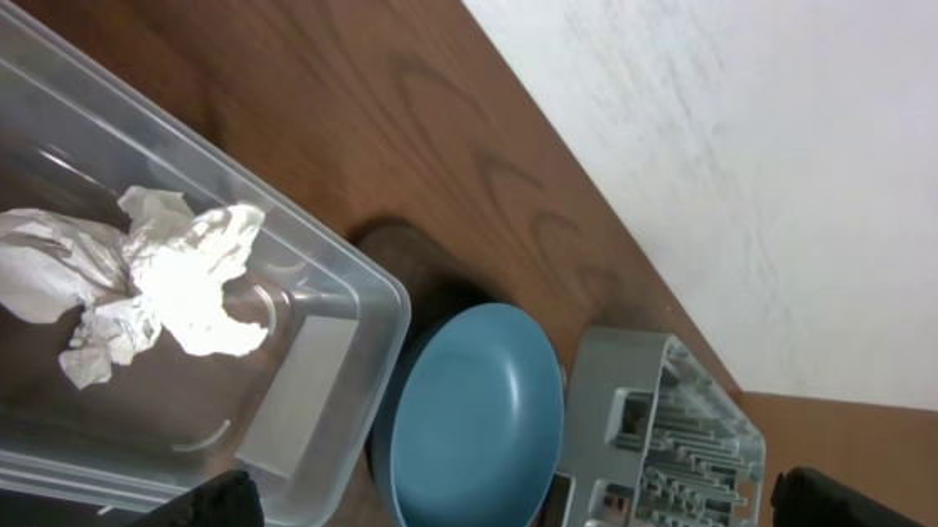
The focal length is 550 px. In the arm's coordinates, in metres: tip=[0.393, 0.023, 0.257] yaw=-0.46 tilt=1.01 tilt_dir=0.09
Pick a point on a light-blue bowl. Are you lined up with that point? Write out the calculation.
Light-blue bowl: at (467, 438)
Going straight down, the gripper lands at: (57, 372)
Error right in the picture ≈ 0.280 m
Error up in the picture ≈ -0.081 m
Picture right, in the arm's axes = (cos(yaw), sin(yaw)) = (cos(-0.46), sin(-0.46)) = (0.896, -0.444)
Picture up, in the arm's axes = (-sin(yaw), cos(yaw)) = (0.444, 0.896)
Move = error right × picture right + error up × picture up = 0.280 × (0.896, -0.444) + (-0.081) × (0.444, 0.896) = (0.215, -0.197) m
Target = tip + move = (0.393, 0.023) + (0.215, -0.197) = (0.608, -0.174) m
Distance to move = √(0.215² + (-0.197)²) = 0.292 m
Lined up (within 0.02 m)? 0.292 ≥ 0.02, so no
